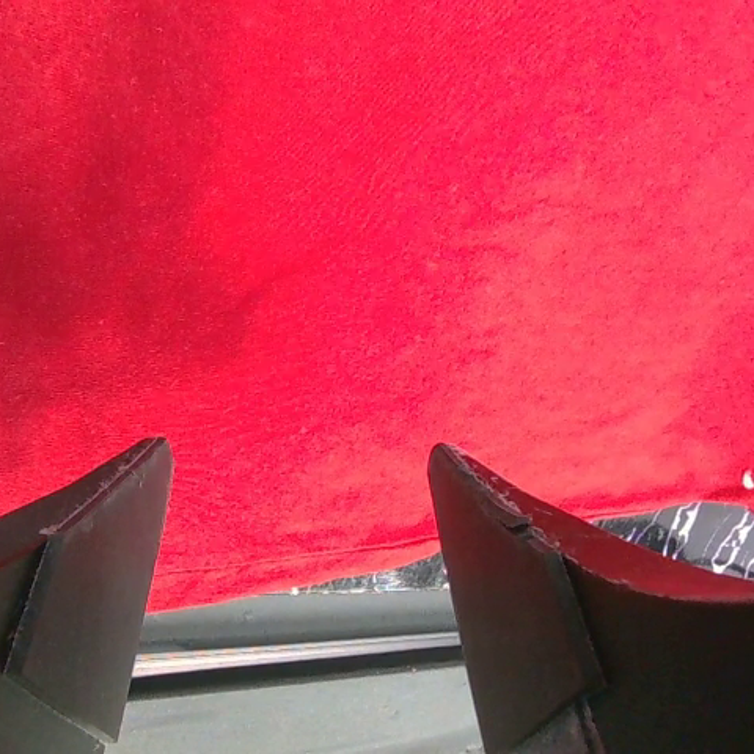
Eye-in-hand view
Operator: How far past the fingertips, in the pointing direction, is the red cloth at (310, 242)?
Robot: 6.4 cm
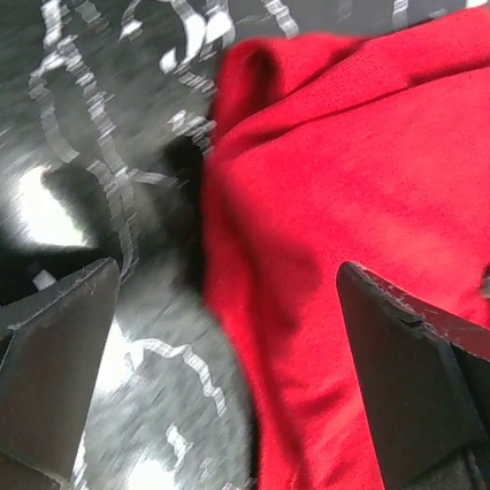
Operator: How far past the fingertips, in the pointing direction, is the red cloth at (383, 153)?
Robot: 6.4 cm
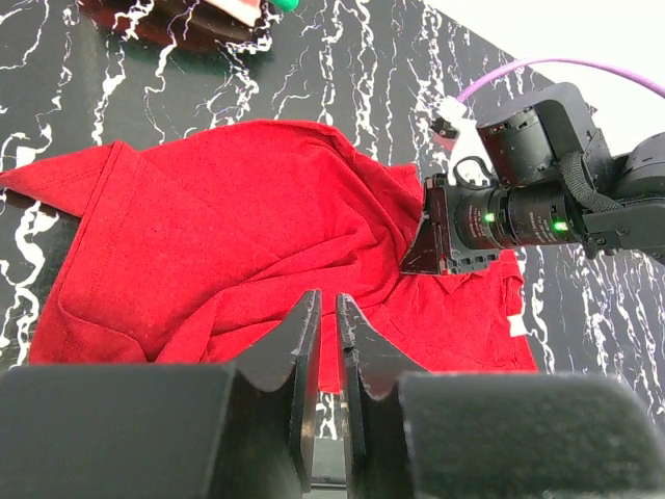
Operator: How far past the fingertips, in the pointing direction, is the red cloth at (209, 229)?
Robot: 18.6 cm
